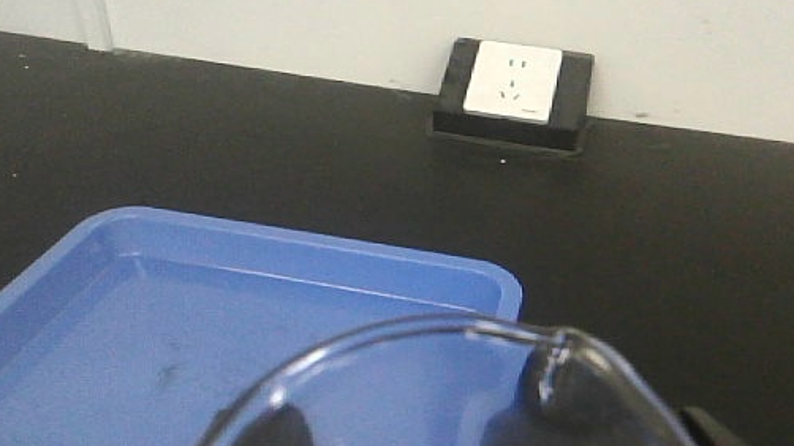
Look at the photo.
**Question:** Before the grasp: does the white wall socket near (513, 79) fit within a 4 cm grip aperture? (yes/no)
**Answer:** No

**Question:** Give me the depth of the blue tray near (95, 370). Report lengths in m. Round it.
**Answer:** 0.49

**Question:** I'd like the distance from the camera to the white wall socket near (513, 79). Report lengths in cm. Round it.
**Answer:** 79

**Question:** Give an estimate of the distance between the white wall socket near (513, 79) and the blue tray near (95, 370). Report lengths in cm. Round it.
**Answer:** 48

